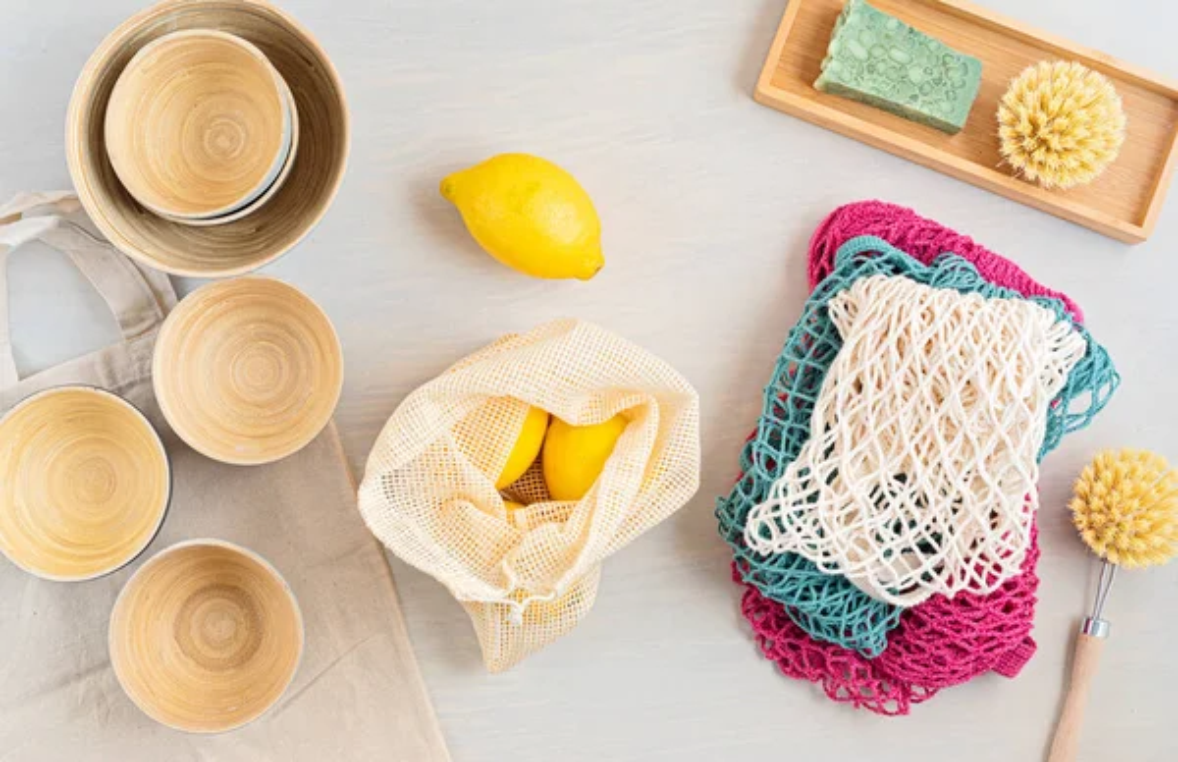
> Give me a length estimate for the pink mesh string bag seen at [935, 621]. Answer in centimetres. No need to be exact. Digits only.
26
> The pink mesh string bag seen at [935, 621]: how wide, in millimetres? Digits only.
158
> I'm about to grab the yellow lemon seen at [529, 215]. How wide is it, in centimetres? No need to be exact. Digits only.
6
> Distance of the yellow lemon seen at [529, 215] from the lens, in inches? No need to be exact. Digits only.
29
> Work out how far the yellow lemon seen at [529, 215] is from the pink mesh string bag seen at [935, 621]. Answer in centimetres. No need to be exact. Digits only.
29
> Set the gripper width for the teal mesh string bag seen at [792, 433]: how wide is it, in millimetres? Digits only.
196
